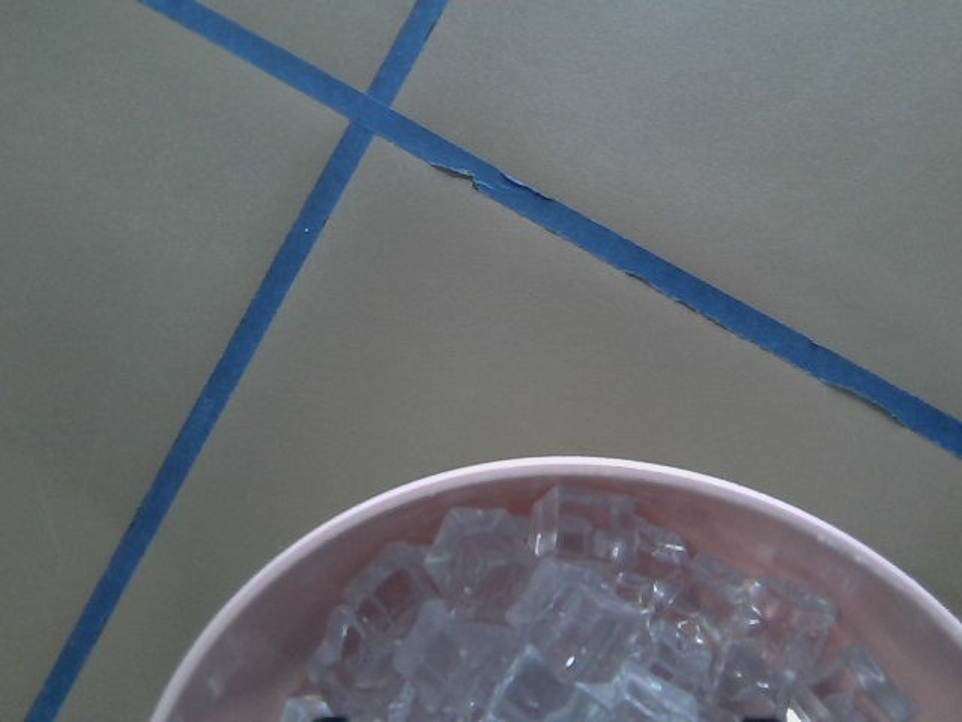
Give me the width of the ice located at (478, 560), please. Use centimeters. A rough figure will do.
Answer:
Something like 3 cm.
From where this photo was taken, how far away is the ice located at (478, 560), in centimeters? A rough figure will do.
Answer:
About 19 cm from the camera.
